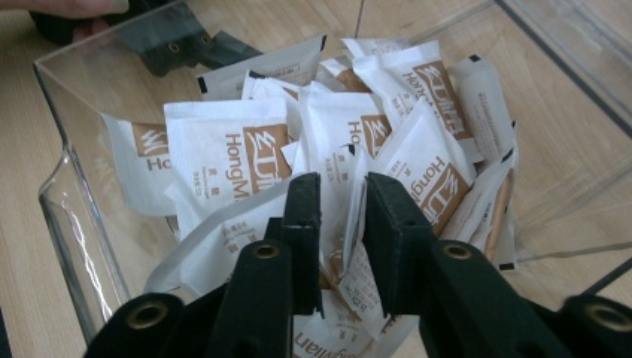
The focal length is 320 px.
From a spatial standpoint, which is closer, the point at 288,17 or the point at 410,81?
the point at 410,81

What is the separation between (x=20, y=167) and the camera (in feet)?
0.650

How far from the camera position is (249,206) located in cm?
10.9

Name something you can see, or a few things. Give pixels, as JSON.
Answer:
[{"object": "clear box", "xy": [70, 194]}]

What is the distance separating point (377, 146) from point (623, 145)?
0.614 ft

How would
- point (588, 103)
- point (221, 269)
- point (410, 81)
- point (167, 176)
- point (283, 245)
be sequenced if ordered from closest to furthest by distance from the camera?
point (283, 245)
point (221, 269)
point (167, 176)
point (410, 81)
point (588, 103)

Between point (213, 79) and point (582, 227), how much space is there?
223 millimetres

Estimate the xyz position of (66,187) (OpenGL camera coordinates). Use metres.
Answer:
(-0.074, -0.002, -0.096)

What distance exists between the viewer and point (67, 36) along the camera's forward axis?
21.7 centimetres

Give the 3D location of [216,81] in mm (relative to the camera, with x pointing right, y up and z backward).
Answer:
(-46, 46, -152)

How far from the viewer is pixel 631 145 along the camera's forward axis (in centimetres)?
21.0

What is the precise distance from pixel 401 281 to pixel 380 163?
0.064 meters

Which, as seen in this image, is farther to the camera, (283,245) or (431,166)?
(431,166)

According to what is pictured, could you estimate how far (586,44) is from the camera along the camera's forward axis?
236 mm

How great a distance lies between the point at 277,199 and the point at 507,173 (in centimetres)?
8.9

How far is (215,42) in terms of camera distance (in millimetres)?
177

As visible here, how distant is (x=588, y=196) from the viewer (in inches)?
7.78

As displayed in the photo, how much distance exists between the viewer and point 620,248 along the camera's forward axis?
0.188 meters
